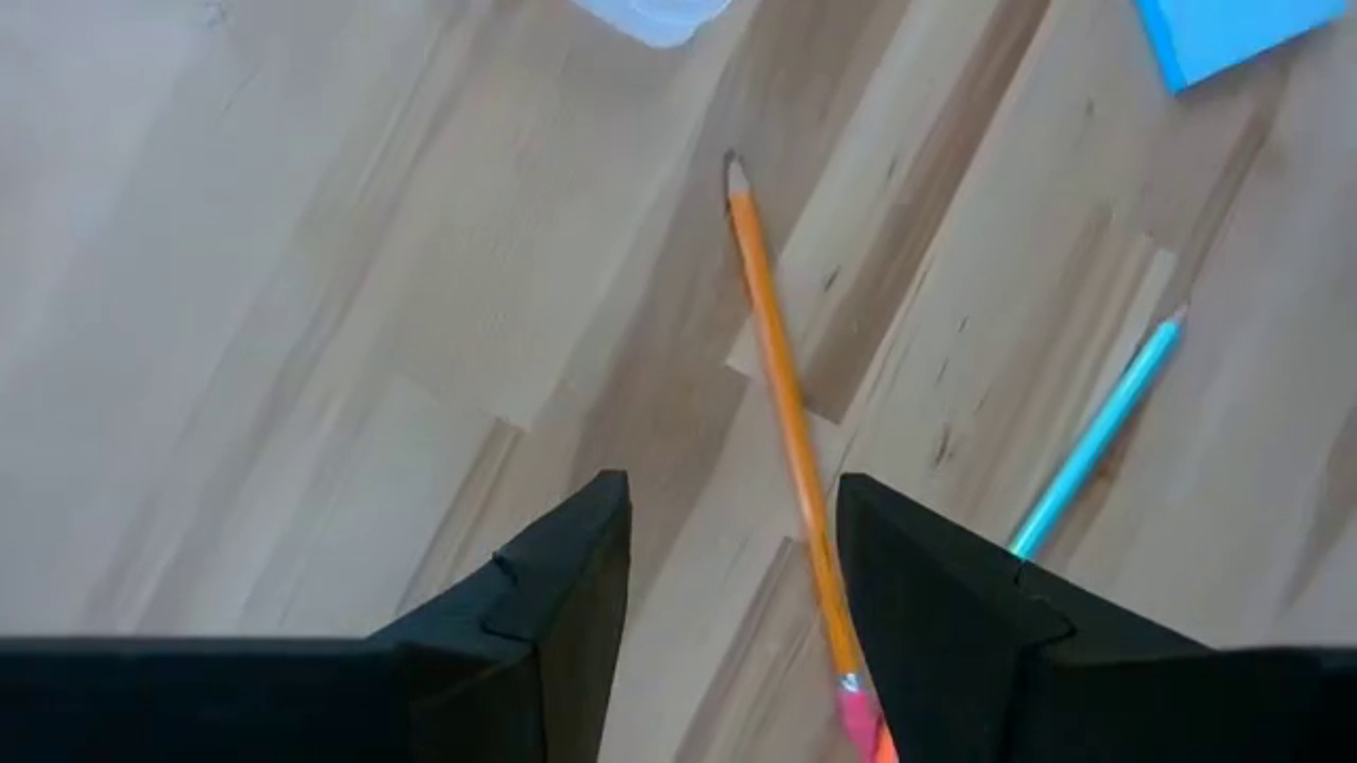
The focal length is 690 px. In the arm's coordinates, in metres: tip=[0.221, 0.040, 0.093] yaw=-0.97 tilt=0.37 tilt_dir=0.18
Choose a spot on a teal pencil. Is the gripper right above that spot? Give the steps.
Teal pencil: pixel (1152, 359)
Spot straight below the gripper: (658, 442)
Gap right in the picture ~ 0.176 m
Gap up in the picture ~ 0.027 m
Picture right, in the arm's axes = (cos(yaw), sin(yaw)) = (cos(-0.97), sin(-0.97)) = (0.565, -0.825)
Picture up, in the arm's axes = (-sin(yaw), cos(yaw)) = (0.825, 0.565)
Move = gap right * picture right + gap up * picture up = 0.176 * (0.565, -0.825) + 0.027 * (0.825, 0.565) = (0.122, -0.130) m
Goal = tip + move = (0.221, 0.040) + (0.122, -0.130) = (0.343, -0.090) m
Length of the move = sqrt(0.122**2 + (-0.130)**2) = 0.178 m
Lined up (within 0.02 m)? 0.178 >= 0.02, so no
